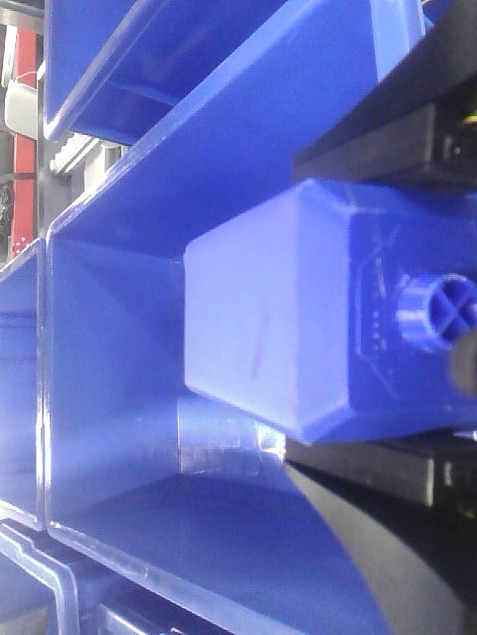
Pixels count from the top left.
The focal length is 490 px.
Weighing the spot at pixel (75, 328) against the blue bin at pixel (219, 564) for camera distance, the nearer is the blue bin at pixel (219, 564).
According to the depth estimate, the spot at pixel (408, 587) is 6.7 cm from the camera.
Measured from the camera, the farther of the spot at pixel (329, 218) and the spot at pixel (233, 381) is the spot at pixel (233, 381).
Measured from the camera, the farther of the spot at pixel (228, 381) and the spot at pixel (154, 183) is the spot at pixel (154, 183).
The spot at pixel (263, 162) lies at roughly 41.8 cm from the camera.
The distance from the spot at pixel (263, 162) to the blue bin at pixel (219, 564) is 32.1 cm.
